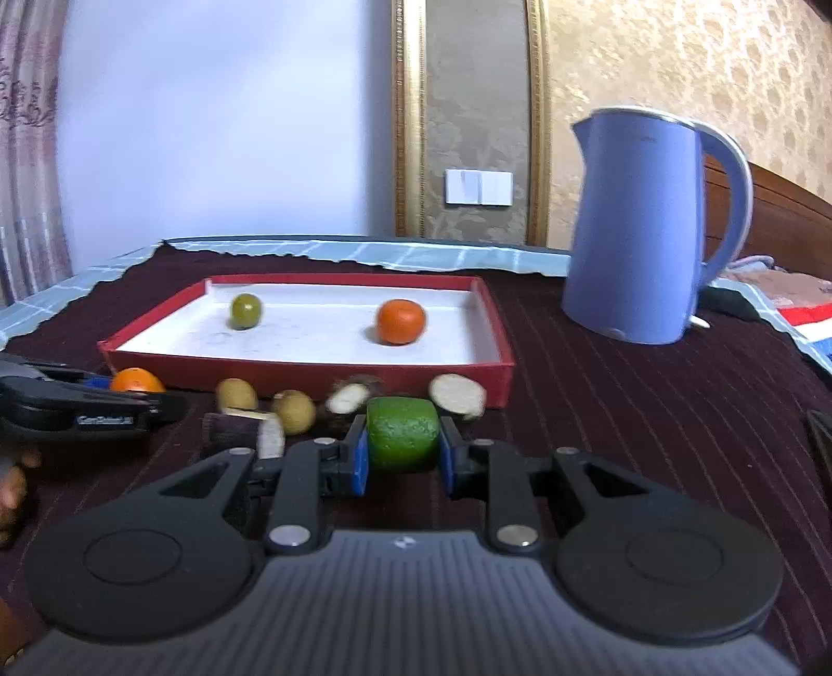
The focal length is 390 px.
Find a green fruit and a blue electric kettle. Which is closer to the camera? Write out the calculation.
Green fruit: at (403, 428), depth ~ 12.5 cm
Blue electric kettle: at (637, 271), depth ~ 31.2 cm
Comparison: 12.5 < 31.2
Closer: green fruit
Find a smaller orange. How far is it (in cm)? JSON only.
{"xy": [134, 378], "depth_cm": 20.7}
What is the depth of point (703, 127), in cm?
25.3
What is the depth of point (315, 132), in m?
0.95
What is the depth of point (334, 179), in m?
1.00
